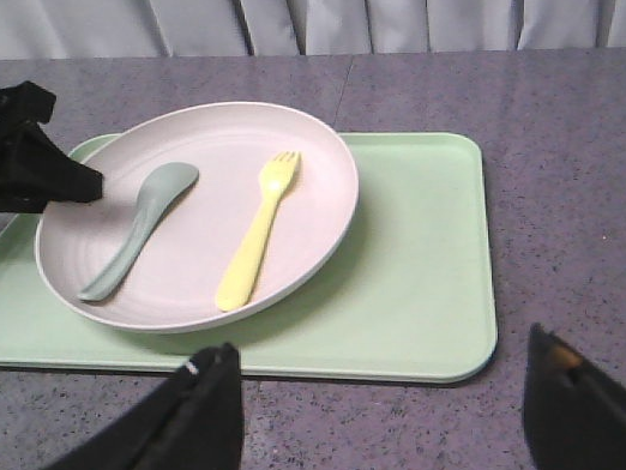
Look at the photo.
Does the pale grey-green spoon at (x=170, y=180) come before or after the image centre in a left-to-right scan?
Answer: before
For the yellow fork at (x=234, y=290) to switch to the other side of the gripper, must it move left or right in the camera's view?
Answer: right
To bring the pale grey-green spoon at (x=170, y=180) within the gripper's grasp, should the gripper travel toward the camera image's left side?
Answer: yes
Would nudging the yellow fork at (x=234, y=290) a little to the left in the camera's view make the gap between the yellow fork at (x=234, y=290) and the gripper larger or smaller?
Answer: larger
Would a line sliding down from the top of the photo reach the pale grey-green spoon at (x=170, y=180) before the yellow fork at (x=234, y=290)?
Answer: yes
